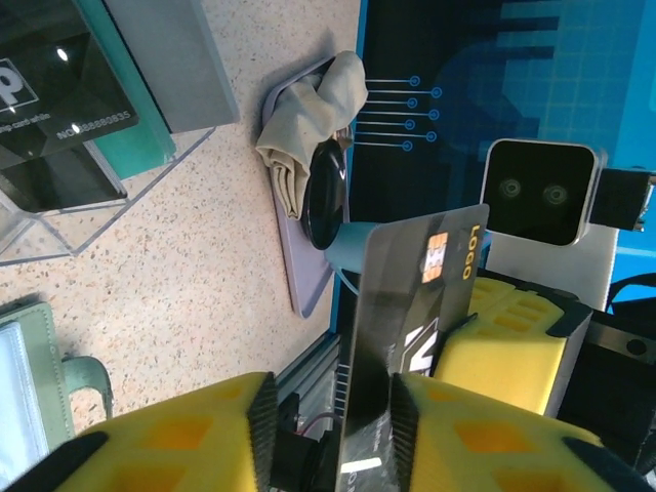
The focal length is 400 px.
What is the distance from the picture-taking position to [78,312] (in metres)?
0.228

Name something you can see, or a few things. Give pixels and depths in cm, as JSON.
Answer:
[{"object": "crumpled cloth", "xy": [312, 113], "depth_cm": 41.4}, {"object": "dark credit card", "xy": [415, 297], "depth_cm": 9.2}, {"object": "purple tray", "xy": [298, 255], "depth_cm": 51.7}]

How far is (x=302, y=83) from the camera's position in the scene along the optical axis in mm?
424

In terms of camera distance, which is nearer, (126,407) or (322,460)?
(126,407)

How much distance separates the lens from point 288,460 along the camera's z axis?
436 millimetres

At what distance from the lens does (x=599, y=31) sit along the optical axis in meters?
0.597

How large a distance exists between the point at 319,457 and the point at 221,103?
1.295 feet

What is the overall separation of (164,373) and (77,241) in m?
0.134

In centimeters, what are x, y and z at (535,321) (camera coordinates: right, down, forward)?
(6.4, 2.4, 12.3)

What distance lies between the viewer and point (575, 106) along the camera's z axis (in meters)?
0.617

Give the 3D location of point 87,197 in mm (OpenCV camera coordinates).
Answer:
(-107, -21, 176)

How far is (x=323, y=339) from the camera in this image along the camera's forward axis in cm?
71.3

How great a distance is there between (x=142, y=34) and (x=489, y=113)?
61.0 centimetres

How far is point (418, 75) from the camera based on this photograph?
0.689 m

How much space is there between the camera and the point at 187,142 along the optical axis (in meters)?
0.295

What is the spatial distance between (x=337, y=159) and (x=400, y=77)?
0.818 feet

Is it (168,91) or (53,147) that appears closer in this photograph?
(53,147)

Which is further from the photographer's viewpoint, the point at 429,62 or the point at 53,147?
the point at 429,62
